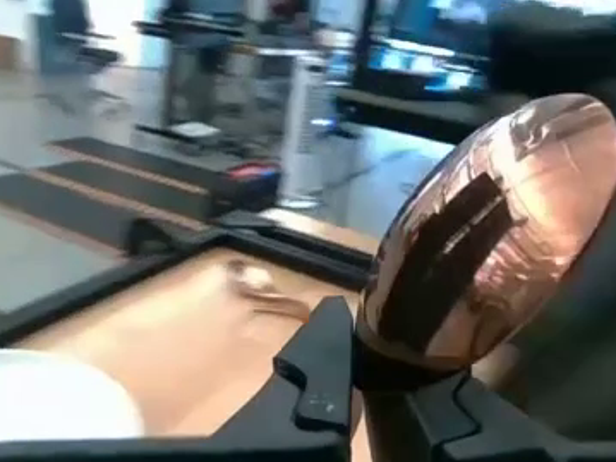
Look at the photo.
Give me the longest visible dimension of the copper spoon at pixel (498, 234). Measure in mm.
47

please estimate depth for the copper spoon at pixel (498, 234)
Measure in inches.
2.9

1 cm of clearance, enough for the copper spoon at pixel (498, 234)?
no

